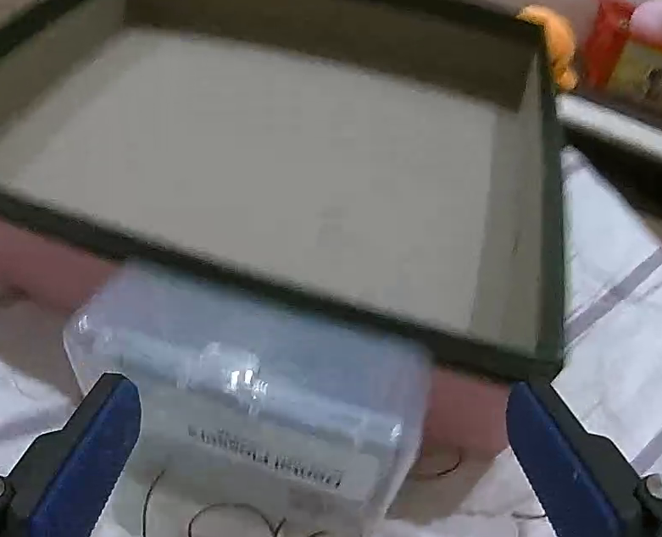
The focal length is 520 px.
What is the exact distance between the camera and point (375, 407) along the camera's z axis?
106 millimetres

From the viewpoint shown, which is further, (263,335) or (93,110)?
(93,110)

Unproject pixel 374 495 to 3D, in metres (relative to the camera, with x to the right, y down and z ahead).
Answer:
(0.010, 0.052, 0.111)

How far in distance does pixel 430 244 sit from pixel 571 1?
3.693ft

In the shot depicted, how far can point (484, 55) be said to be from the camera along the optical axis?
0.275 m

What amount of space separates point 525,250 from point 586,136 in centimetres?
84.1

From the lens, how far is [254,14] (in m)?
0.296

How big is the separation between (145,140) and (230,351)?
162 mm

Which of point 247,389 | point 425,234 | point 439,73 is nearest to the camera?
point 247,389

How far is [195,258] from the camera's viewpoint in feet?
0.420

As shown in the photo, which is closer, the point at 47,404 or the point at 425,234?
the point at 47,404

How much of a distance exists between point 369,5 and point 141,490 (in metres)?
0.271

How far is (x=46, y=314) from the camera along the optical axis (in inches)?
6.88

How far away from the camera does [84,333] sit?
11.3 centimetres

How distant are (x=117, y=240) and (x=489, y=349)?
0.326ft

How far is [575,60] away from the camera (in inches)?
39.88

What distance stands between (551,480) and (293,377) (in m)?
0.057

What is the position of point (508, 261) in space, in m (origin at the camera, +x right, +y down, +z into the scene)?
(0.072, -0.002, 0.204)

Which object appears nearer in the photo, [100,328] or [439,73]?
[100,328]

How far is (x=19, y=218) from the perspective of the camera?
13.8 cm

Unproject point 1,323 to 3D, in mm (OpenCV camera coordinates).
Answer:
(-125, 22, 170)

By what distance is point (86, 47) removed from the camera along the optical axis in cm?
28.1

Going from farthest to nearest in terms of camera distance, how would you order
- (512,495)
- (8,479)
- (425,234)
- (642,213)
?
(642,213) > (425,234) > (512,495) > (8,479)
